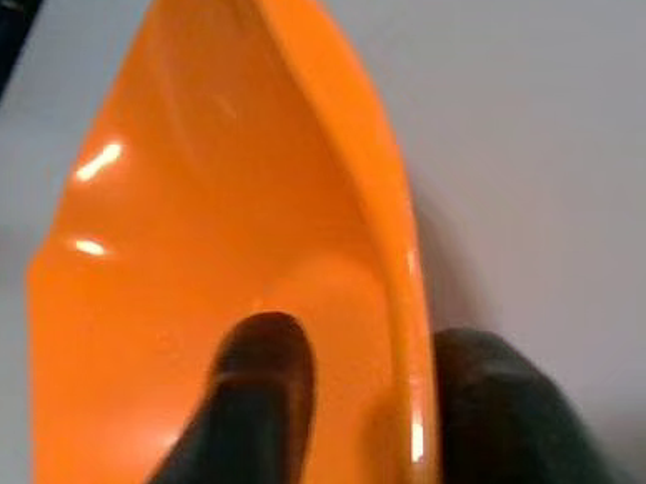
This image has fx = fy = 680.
What's the 3D distance pixel [400, 481] to pixel [233, 479]?
A: 0.8 inches B: 2.9 inches C: 1.5 inches
A: 0.8 inches
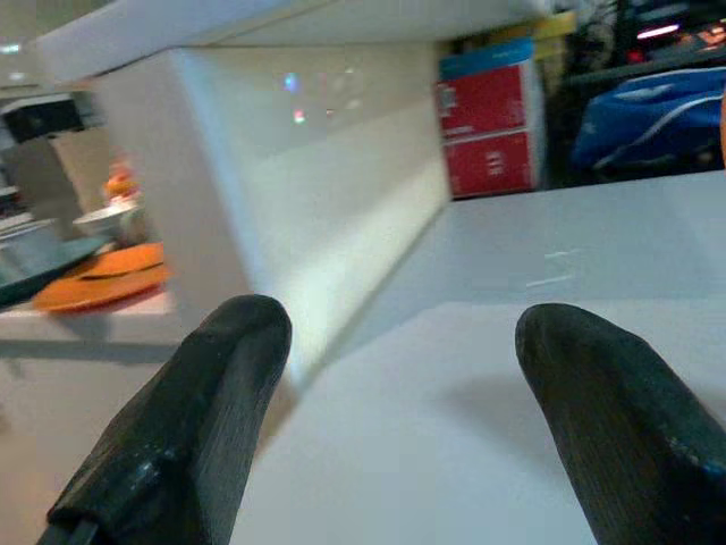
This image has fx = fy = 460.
What's the 3D distance pixel [273, 151] to pixel [405, 444]?
A: 20.3 inches B: 9.7 inches
B: 9.7 inches
